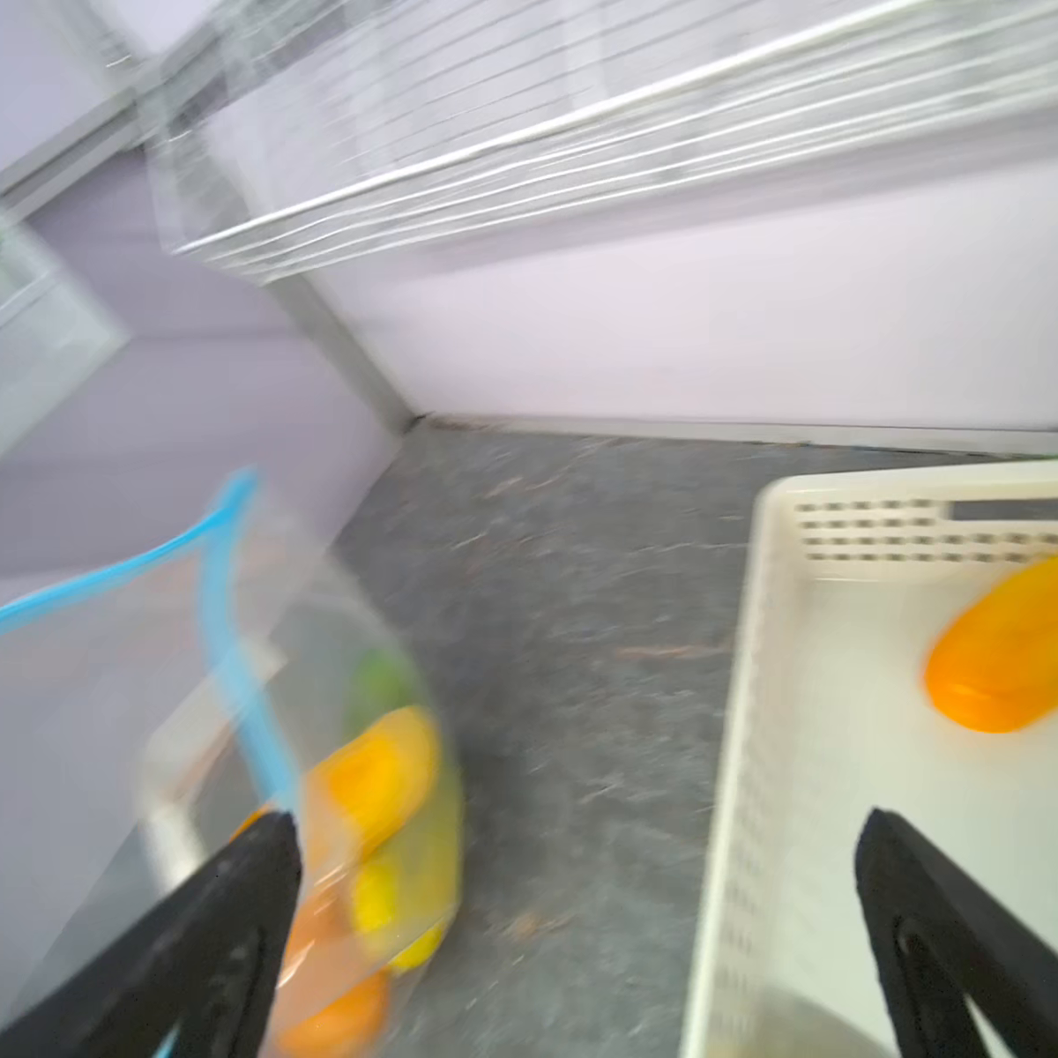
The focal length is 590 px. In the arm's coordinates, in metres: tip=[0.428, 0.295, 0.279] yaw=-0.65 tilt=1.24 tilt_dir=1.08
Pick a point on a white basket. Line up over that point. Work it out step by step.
White basket: pixel (756, 640)
Spot straight below the gripper: (823, 1015)
Gap right in the picture ≈ 0.014 m (measured parallel to the ground, though from here the point appears left of the landing spot)
Gap up in the picture ≈ 0.140 m
Picture right, in the arm's axes = (cos(yaw), sin(yaw)) = (cos(-0.65), sin(-0.65)) = (0.796, -0.605)
Picture up, in the arm's axes = (-sin(yaw), cos(yaw)) = (0.605, 0.796)
Move = gap right * picture right + gap up * picture up = 0.014 * (0.796, -0.605) + 0.140 * (0.605, 0.796) = (0.096, 0.103) m
New position = tip + move = (0.428, 0.295) + (0.096, 0.103) = (0.524, 0.398) m
Length of the move = sqrt(0.096^2 + 0.103^2) = 0.141 m
Lined up before moving (within 0.02 m)? 0.141 >= 0.02, so no
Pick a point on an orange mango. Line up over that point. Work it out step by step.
Orange mango: pixel (1041, 637)
Spot straight below the gripper: (823, 1015)
Gap right in the picture ≈ 0.138 m
Gap up in the picture ≈ 0.122 m
Picture right, in the arm's axes = (cos(yaw), sin(yaw)) = (cos(-0.65), sin(-0.65)) = (0.796, -0.605)
Picture up, in the arm's axes = (-sin(yaw), cos(yaw)) = (0.605, 0.796)
Move = gap right * picture right + gap up * picture up = 0.138 * (0.796, -0.605) + 0.122 * (0.605, 0.796) = (0.184, 0.014) m
New position = tip + move = (0.428, 0.295) + (0.184, 0.014) = (0.612, 0.309) m
Length of the move = sqrt(0.184^2 + 0.014^2) = 0.185 m
Lined up before moving (within 0.02 m)? 0.185 >= 0.02, so no
